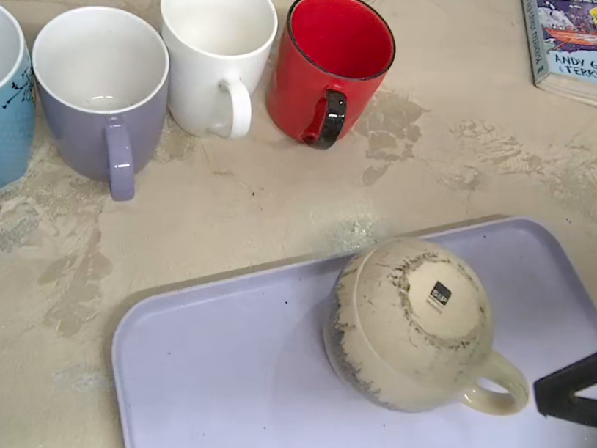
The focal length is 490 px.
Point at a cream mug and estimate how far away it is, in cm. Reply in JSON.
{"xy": [410, 326], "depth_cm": 27.6}
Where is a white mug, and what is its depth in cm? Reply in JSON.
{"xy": [219, 12], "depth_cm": 38.0}
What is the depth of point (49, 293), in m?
0.333
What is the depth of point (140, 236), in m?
0.365
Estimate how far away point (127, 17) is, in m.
0.346
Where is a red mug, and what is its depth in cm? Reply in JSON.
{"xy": [337, 45], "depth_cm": 43.5}
